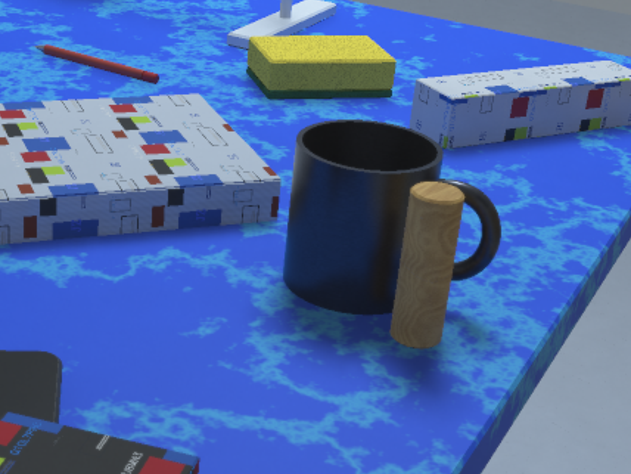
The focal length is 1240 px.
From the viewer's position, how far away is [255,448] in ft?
1.731

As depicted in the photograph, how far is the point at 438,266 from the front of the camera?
0.600 m

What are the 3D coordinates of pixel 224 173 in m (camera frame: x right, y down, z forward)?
(-0.053, -0.037, 0.731)

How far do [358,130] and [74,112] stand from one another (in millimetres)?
217

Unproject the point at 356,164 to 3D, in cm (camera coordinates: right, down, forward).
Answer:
(2.2, -4.0, 68.9)

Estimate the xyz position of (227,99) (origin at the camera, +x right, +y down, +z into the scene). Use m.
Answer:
(-0.066, -0.103, 0.933)

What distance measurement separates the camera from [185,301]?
25.14 inches

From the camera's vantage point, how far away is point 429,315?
611 mm

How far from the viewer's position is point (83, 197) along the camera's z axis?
2.246 feet

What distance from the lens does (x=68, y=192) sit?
683 millimetres

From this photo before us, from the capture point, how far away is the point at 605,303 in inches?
105.19

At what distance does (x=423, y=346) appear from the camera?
0.618m

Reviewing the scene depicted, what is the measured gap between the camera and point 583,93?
3.037 ft
